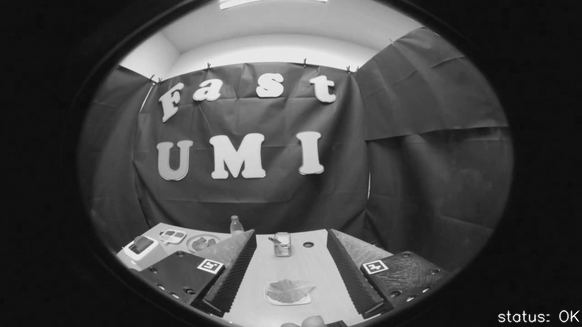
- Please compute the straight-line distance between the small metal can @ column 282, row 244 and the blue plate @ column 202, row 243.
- 434 mm.
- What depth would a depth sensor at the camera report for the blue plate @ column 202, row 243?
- 543 mm.
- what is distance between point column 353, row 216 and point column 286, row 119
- 927 mm.
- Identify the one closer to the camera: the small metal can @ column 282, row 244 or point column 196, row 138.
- The small metal can @ column 282, row 244.
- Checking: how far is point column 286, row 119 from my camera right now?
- 931 mm.
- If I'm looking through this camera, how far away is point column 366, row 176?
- 965 mm.
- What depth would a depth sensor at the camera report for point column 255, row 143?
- 900 mm.
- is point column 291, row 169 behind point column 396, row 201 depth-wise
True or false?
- True.
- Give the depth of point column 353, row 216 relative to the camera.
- 976 mm.
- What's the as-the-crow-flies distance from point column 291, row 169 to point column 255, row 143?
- 300 mm.
